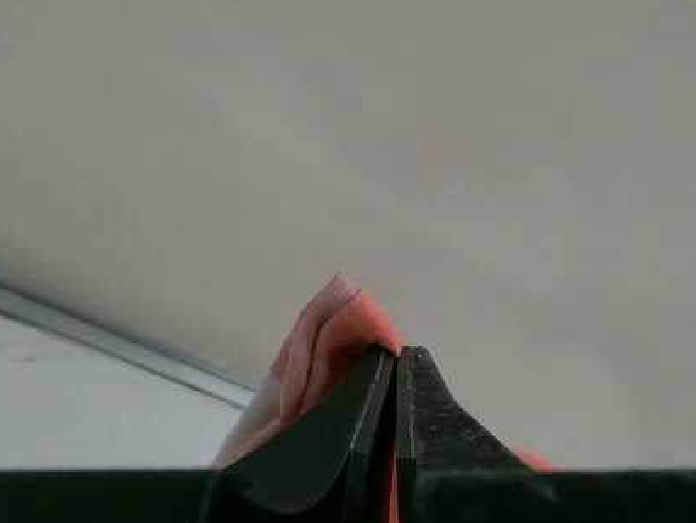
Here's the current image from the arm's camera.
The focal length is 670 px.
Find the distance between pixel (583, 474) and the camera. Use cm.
3.3 cm
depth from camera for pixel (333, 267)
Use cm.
59.1 cm
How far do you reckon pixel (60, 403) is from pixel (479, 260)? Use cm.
39.0 cm
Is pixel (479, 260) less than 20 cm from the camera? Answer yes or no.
no
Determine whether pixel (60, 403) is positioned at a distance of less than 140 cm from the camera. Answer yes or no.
yes
